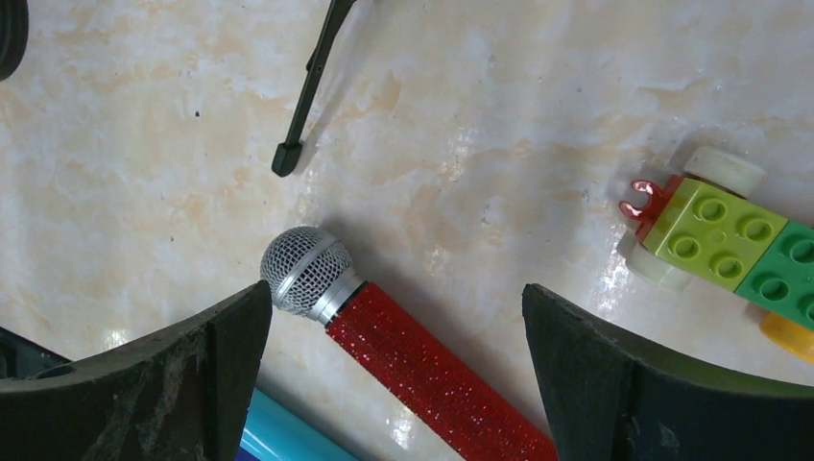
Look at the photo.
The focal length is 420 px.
Check whether the end effector's approach axis comes within 4.4 centimeters of the glittery red microphone. Answer: no
How far forward, along the gripper's axis, is the black tripod stand at column 289, row 149 from the tips of the jaws? Reply in plain English. Answer: About 11.2 centimeters.
Check whether the end effector's approach axis comes within 4 centimeters of the black tripod stand at column 289, row 149. Answer: no
Looking down the gripper's axis, how far ahead of the tips is the multicoloured block train? Reply in plain English. Answer: Roughly 1.7 centimeters ahead of the tips.
How far is the glittery red microphone beyond where the jaws currently end, along the gripper axis? Reply in plain English. Answer: 3.7 centimeters or so.
